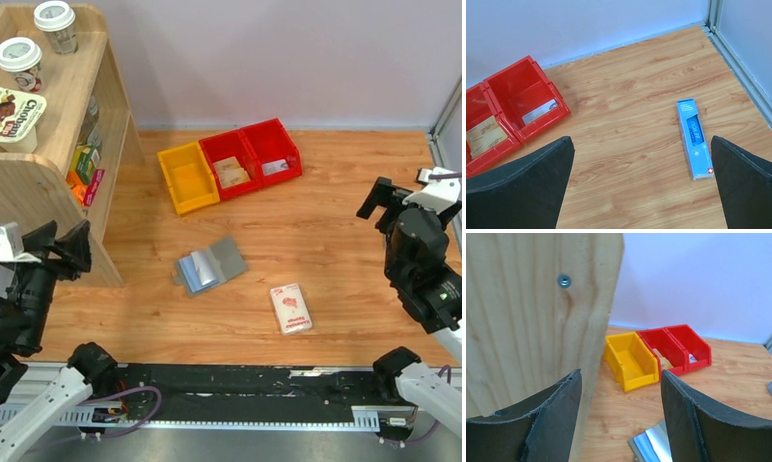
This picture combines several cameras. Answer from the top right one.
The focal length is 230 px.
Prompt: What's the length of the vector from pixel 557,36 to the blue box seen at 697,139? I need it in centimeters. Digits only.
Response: 44.4

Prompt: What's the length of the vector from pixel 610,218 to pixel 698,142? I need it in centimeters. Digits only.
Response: 21.1

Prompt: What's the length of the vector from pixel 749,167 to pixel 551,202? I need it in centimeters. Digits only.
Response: 9.4

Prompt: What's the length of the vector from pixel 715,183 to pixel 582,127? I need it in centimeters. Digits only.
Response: 30.1

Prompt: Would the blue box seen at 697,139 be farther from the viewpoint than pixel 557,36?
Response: no

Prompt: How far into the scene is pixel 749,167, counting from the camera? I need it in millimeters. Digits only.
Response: 91

